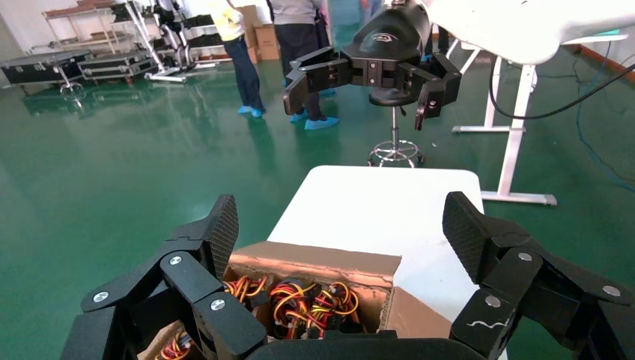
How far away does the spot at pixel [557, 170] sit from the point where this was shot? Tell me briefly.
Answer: The spot at pixel [557, 170] appears at a camera distance of 201.9 cm.
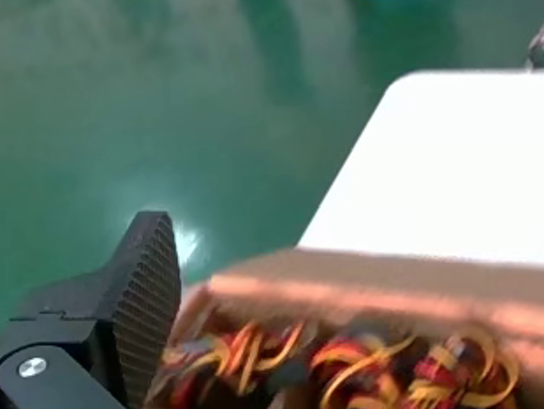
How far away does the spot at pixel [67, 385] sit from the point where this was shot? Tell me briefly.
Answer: The spot at pixel [67, 385] appears at a camera distance of 10.7 cm.
